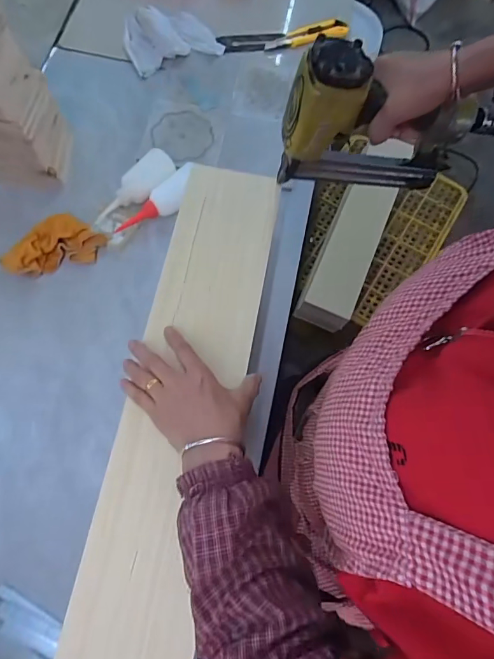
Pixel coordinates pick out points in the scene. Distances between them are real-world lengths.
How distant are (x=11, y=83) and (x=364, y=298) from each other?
93.1cm

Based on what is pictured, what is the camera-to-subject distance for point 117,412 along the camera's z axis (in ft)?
2.038

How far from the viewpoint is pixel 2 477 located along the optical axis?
1.829ft

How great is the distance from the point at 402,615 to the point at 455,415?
10.4cm

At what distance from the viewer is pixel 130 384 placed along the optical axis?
416 mm

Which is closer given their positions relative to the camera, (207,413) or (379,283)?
(207,413)

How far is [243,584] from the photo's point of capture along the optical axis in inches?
10.73

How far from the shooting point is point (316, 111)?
1.301 ft

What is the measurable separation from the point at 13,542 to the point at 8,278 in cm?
41.5

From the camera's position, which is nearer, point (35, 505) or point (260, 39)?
point (35, 505)

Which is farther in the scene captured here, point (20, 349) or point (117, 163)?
point (117, 163)

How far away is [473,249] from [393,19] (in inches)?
94.30

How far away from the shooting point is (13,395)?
591mm

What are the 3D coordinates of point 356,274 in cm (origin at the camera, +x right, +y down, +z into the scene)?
(29.7, -15.2, 116.1)

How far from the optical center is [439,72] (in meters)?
0.399

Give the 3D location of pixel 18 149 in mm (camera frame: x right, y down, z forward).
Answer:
(-369, -288, 629)

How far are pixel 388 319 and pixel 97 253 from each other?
0.534m

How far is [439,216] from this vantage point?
1.291 metres

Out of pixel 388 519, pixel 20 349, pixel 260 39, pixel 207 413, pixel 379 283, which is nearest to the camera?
pixel 388 519

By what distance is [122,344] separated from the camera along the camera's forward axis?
0.652 metres

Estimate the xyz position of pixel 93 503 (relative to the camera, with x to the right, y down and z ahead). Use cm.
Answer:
(-22.3, 25.1, 56.3)

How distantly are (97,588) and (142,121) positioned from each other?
2.580 feet

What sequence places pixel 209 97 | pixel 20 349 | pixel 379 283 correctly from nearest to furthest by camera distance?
pixel 20 349 < pixel 209 97 < pixel 379 283
